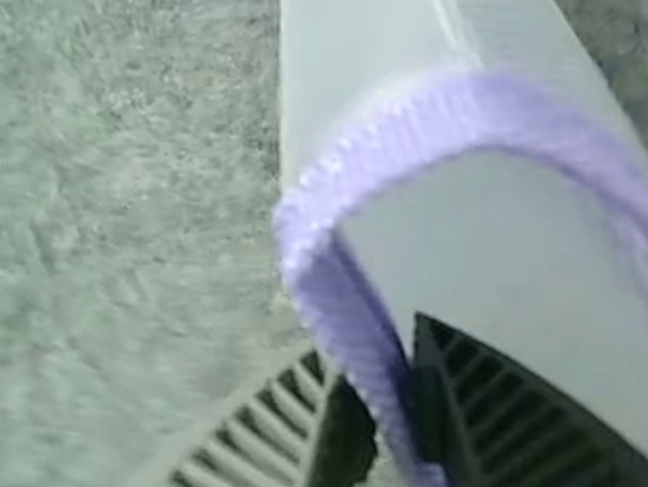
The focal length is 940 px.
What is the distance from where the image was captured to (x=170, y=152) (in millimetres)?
306

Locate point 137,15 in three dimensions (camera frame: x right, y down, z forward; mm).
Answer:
(-59, -72, 309)

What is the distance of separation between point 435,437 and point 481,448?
1.6cm

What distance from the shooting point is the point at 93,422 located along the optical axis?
30.4 centimetres

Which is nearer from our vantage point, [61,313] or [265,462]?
[265,462]

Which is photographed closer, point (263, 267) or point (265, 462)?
point (265, 462)

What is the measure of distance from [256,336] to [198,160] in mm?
58

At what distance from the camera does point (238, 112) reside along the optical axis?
12.03 inches

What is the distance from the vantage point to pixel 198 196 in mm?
305

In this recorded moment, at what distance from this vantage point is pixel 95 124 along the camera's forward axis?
1.012ft

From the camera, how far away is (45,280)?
0.307 metres

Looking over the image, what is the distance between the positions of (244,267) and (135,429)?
58 mm

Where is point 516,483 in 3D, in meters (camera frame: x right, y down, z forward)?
(0.020, 0.025, 0.097)

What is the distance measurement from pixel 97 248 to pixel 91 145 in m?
0.032

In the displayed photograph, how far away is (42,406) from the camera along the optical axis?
0.305m

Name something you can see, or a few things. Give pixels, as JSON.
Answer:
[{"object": "translucent pouch", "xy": [420, 101]}]

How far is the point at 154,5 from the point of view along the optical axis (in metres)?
0.309
